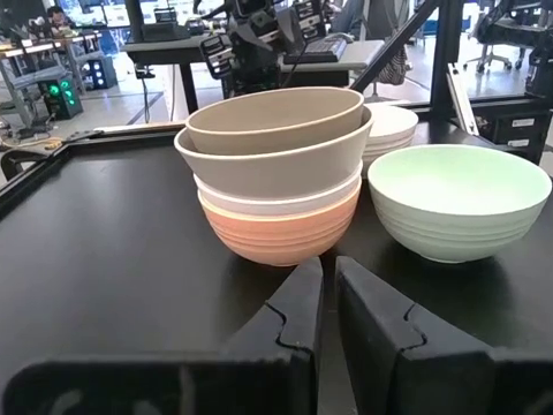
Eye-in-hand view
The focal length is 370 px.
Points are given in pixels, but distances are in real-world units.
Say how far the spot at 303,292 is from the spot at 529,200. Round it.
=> Around 31 cm.
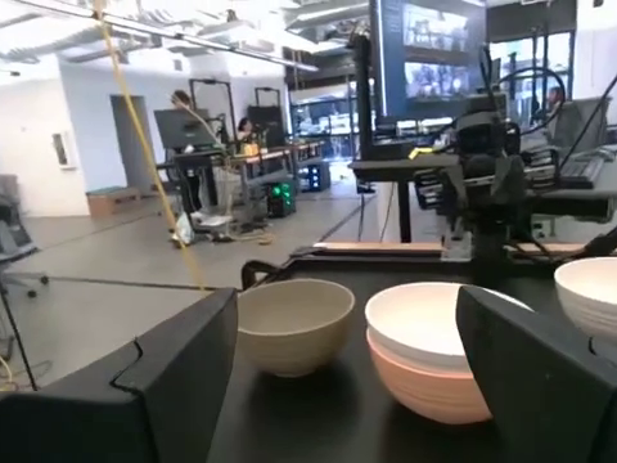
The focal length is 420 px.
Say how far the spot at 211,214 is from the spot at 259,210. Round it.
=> Around 66 cm.
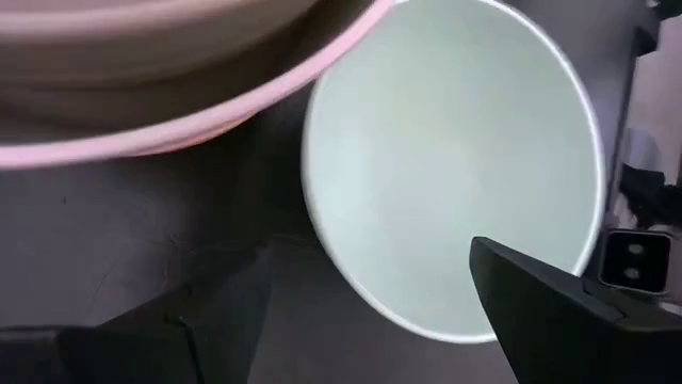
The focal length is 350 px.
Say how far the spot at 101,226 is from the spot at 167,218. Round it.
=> Around 3 cm.
